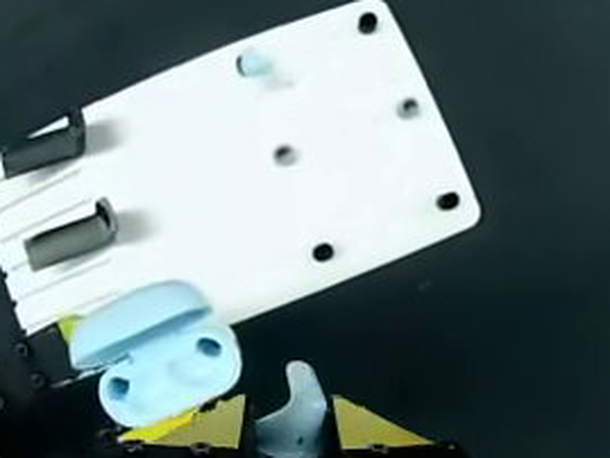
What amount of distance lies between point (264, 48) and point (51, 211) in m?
0.170

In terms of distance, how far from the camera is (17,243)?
0.273 meters

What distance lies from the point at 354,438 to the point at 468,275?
0.215 metres

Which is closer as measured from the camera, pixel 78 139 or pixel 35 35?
pixel 78 139

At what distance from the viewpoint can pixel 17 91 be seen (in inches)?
11.18

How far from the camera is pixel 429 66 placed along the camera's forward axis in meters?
0.289

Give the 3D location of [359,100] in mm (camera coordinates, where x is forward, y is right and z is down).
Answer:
(281, 33, -77)

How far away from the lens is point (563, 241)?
288 millimetres

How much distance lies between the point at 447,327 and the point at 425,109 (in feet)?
0.443

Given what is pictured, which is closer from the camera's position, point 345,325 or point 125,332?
point 125,332

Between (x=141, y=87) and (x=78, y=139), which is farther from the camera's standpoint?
(x=141, y=87)

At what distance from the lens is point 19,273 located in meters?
0.273

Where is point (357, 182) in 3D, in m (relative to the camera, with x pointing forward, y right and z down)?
(0.278, 0.031, -0.027)

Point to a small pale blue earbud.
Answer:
(293, 420)

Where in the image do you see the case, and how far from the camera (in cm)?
[157,352], 14.5 cm

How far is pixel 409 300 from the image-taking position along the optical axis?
284 millimetres

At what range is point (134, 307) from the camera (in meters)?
0.134

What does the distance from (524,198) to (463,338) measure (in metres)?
0.099

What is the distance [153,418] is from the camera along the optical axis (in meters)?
0.144
